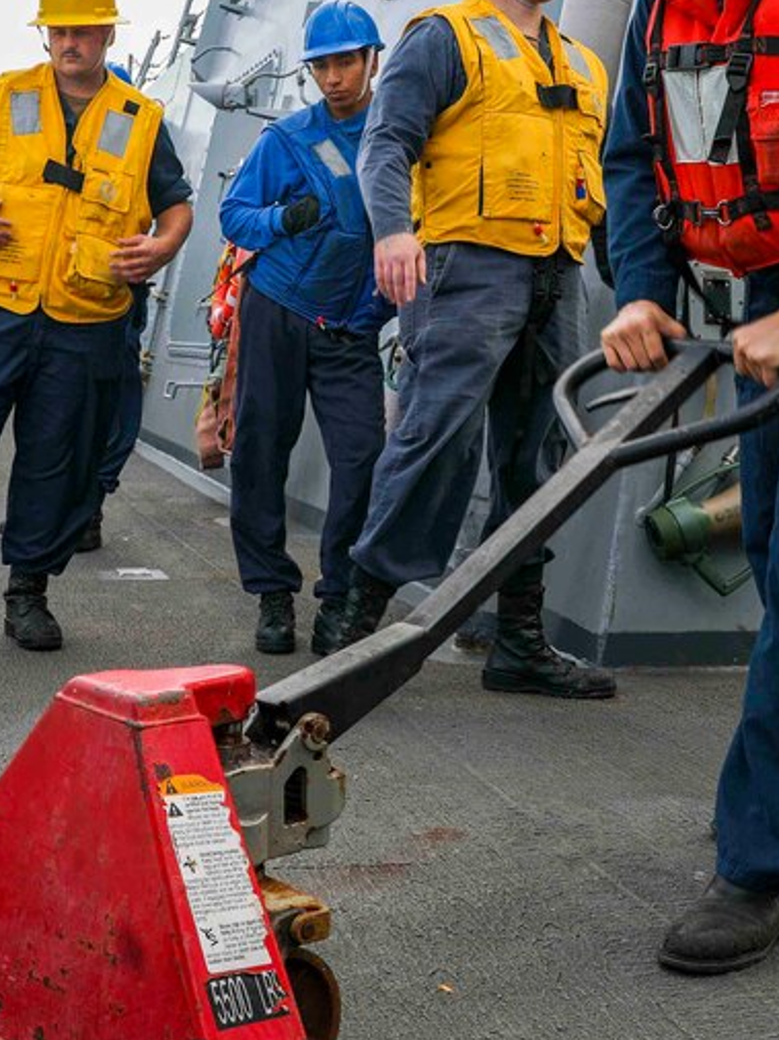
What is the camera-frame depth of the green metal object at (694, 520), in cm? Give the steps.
Edges: (727, 447), (727, 597)
True size across the line of sight ≈ 36.4 cm
Size in the image = 597 - 447 = 150 px
Focal length ≈ 1530 px
Distance = focal length * true size / size in the image = 1530 * 36.4 / 150 = 371.3 cm
